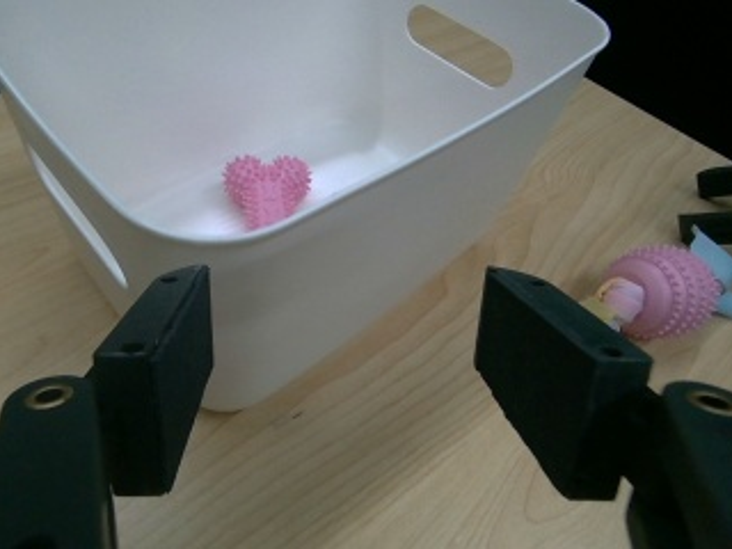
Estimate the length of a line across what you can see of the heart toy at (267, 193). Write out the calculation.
Physical size ≈ 5.3 cm
Edges: (227, 193), (307, 193)
Size in the image = 307 − 227 = 80 px
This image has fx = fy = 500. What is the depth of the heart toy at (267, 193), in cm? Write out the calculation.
Depth = focal length × physical size / size in the image = 500 × 5.3 / 80 = 33.1 cm
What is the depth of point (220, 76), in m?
0.316
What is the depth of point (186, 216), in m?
0.332
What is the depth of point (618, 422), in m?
0.071
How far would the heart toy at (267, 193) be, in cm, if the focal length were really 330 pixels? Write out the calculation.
Depth = focal length × physical size / size in the image = 330 × 5.3 / 80 = 21.9 cm
